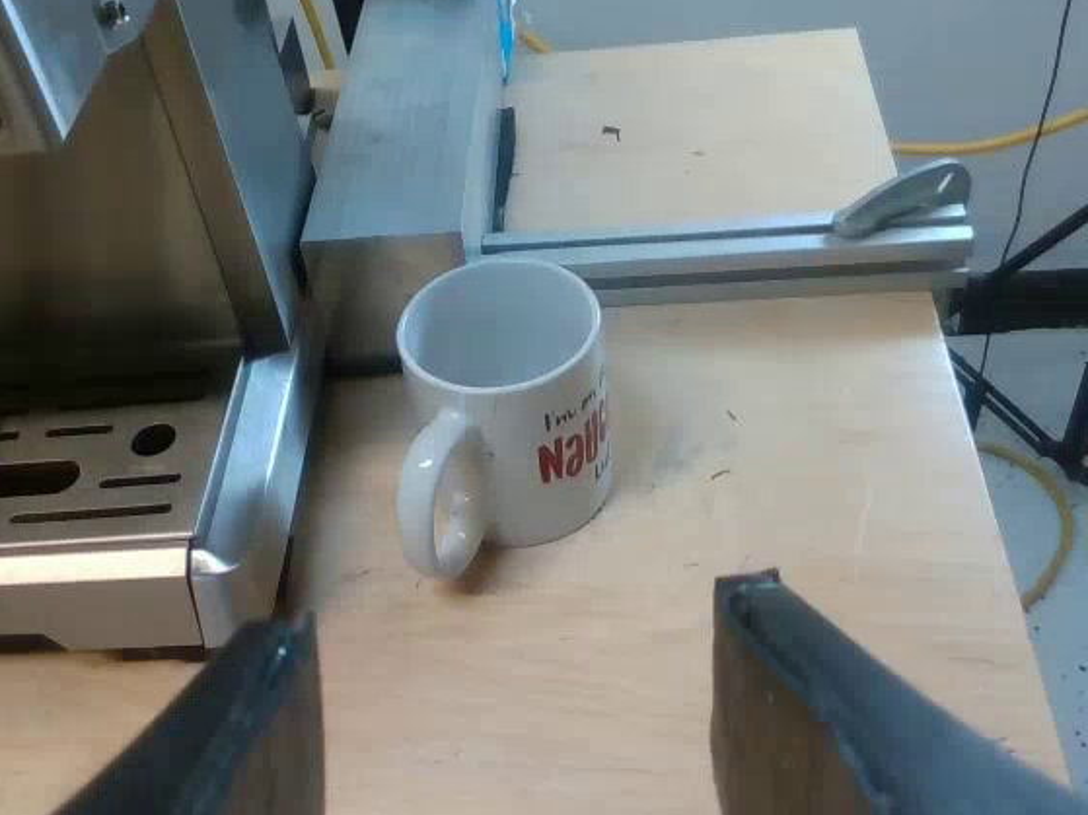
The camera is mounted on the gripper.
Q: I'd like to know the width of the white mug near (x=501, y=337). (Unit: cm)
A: 7.7 centimeters
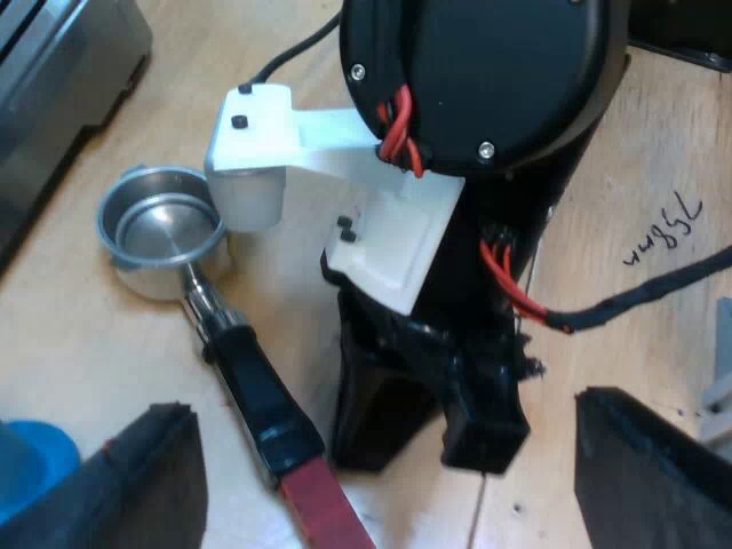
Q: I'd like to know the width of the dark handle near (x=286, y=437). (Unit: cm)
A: 2.1 centimeters
